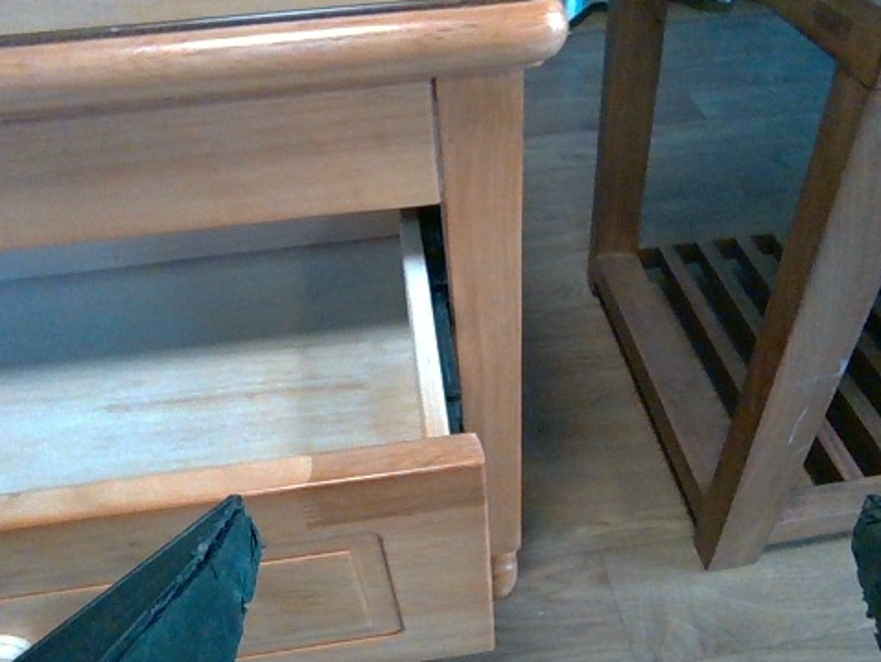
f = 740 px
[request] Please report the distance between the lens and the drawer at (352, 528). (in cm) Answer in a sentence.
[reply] It's roughly 25.0 centimeters from the lens.
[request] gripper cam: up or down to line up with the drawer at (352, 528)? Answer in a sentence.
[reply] The gripper should go down.
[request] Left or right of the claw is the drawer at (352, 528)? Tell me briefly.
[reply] Left, no doubt.
